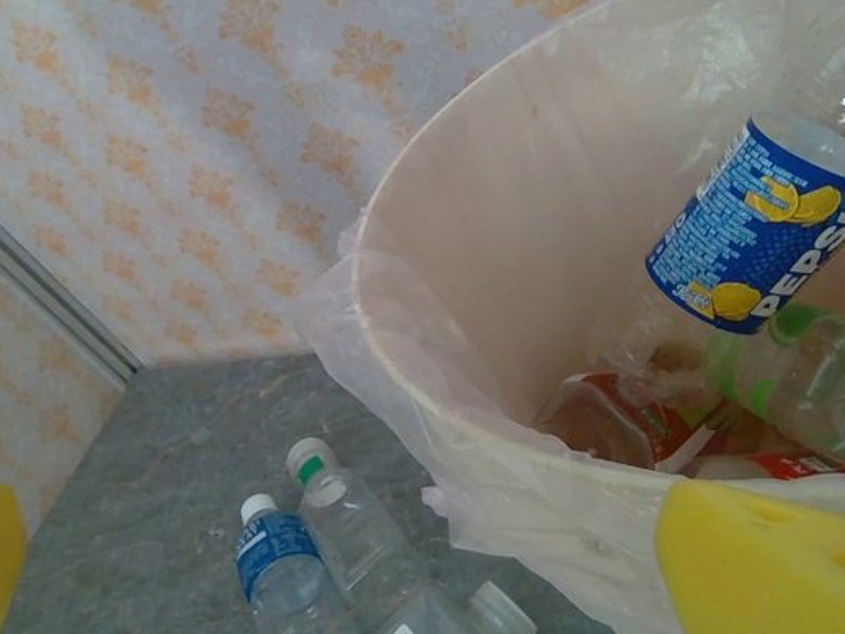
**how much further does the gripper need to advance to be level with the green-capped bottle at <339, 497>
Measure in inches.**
11.9 inches.

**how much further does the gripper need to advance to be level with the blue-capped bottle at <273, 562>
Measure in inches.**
10.1 inches.

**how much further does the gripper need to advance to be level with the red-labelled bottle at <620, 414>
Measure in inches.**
7.3 inches.

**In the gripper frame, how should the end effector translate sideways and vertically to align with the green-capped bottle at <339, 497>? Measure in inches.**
Right by 0.1 inches and down by 12.0 inches.

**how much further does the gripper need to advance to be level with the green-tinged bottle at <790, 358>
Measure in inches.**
6.1 inches.

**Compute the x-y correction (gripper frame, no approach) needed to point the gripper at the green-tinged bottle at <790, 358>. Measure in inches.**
Right by 7.5 inches and down by 3.0 inches.

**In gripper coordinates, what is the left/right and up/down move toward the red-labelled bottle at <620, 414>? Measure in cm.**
Right by 14.1 centimetres and down by 13.0 centimetres.

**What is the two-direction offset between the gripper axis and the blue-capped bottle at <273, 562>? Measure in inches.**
Left by 1.8 inches and down by 12.8 inches.

